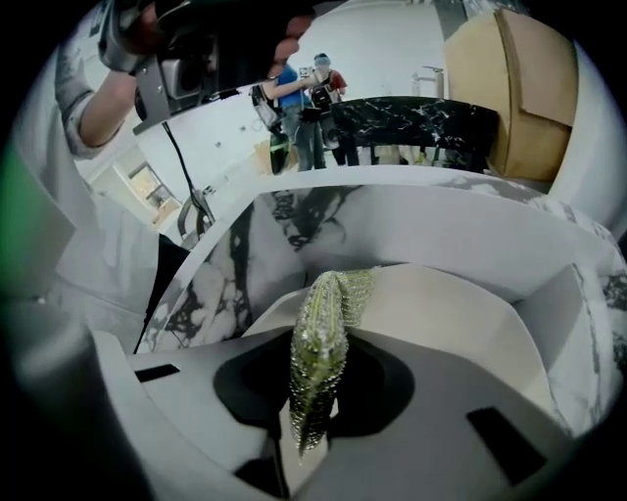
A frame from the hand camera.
Is the point at (279, 260) nearer the camera than the point at (330, 188), or is it the reverse?
point at (330, 188)
Can you tell if the point at (383, 272) is closer to the camera than the point at (231, 253)?
nope
Say the depth of the point at (194, 306). [centimeters] Leave out the unit.
8.0
If I'm looking through this camera, how far away is the point at (209, 294)? [centimeters] Leave out the unit.
9.0
What is the distance between the camera and the point at (424, 204)? [centimeters] Leave out the unit.
8.0
Next, the distance between the point at (330, 188) and the point at (279, 260). [centimeters] Leave out the unit.
9.9
